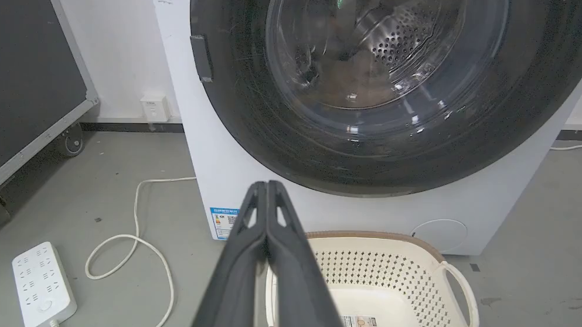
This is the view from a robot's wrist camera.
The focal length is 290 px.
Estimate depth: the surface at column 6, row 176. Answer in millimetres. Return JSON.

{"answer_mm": 723}

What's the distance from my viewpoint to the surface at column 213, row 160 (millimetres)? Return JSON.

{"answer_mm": 538}

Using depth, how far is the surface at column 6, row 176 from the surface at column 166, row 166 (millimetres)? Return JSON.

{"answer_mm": 446}

